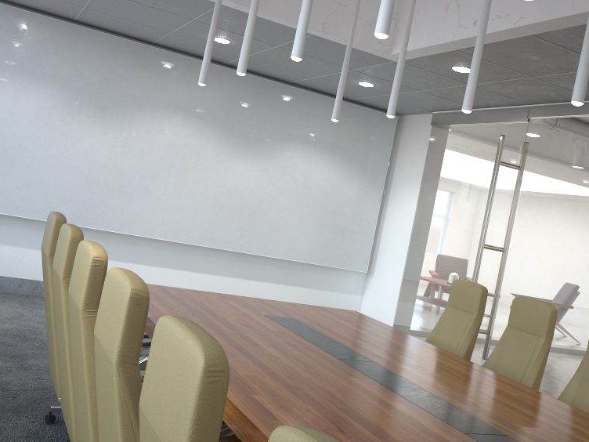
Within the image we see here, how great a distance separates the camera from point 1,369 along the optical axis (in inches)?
226

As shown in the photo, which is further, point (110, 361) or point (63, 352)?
point (63, 352)

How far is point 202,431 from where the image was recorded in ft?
4.96

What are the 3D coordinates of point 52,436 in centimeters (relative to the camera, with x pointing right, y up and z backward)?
(-154, -138, -456)

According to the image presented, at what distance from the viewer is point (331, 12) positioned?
6.80m

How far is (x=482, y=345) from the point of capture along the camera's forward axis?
8311 mm

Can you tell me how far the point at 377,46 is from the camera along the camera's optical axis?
23.1 ft

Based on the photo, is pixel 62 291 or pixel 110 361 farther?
pixel 62 291

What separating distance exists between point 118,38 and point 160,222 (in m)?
2.44

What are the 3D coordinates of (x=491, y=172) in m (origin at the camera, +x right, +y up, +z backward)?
(2.49, 0.62, -8.67)

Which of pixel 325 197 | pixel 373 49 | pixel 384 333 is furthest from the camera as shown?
pixel 325 197

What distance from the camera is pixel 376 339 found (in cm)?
518

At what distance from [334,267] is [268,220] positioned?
1.44 meters

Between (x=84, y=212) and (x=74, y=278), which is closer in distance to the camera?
(x=74, y=278)

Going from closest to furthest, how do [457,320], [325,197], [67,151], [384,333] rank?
[384,333] → [457,320] → [67,151] → [325,197]

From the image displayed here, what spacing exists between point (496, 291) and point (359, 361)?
14.6 feet

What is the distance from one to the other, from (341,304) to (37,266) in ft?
14.6

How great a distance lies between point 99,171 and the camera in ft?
29.4

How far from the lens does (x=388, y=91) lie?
913cm

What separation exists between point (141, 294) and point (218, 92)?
7530mm

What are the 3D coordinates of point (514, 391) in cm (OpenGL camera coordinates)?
(135, -105, -425)

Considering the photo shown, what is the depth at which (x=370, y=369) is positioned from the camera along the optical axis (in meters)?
4.09

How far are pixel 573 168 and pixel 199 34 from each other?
14.7 ft
